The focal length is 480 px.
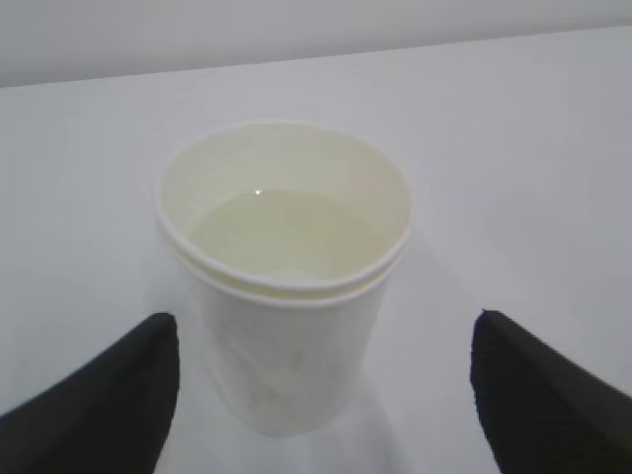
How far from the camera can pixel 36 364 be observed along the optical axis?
17.5cm

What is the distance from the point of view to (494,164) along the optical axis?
288 mm

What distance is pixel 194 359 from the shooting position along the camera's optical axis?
178 mm

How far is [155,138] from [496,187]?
20.3cm

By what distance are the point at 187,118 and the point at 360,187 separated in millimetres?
132

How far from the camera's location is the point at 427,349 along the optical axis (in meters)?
0.185

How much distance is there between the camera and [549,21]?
0.513m

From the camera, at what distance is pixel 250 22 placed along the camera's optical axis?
1.323 ft

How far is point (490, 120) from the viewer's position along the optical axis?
332 mm

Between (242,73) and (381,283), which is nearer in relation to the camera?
(381,283)

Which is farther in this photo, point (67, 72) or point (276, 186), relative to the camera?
point (67, 72)

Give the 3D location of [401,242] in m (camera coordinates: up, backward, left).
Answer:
(-0.010, -0.232, -0.041)

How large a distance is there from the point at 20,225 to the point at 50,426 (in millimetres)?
197

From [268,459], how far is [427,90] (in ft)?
0.965

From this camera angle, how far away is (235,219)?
24.2 cm

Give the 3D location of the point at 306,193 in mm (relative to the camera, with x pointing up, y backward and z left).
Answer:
(15, -262, 5)

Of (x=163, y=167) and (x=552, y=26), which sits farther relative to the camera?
(x=552, y=26)
